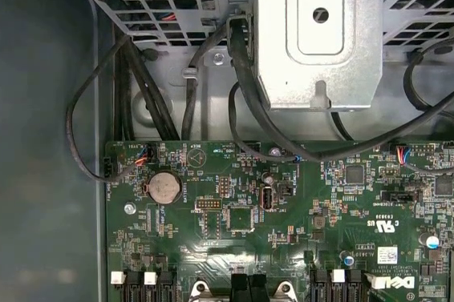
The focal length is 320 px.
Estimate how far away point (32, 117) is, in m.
0.137
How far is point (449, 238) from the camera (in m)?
0.205
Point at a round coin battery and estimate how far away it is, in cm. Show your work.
Pixel: (166, 187)
Edges: (152, 199), (177, 174)
Size in pixels = √((177 − 152)² + (199 − 174)²) = 35 px
Actual size ≈ 2.3 cm
Depth = focal length × actual size / size in pixels = 320 × 2.3 / 35 = 21.0 cm
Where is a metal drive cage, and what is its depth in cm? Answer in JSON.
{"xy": [313, 34], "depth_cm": 12.2}
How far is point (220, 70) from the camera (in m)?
0.218
